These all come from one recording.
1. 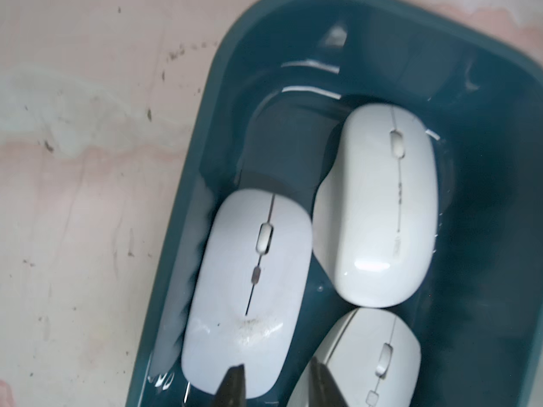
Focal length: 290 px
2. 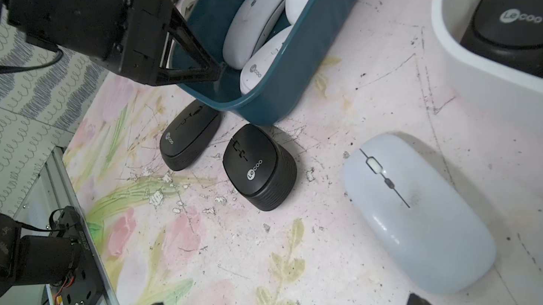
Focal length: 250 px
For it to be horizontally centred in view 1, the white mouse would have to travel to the left.
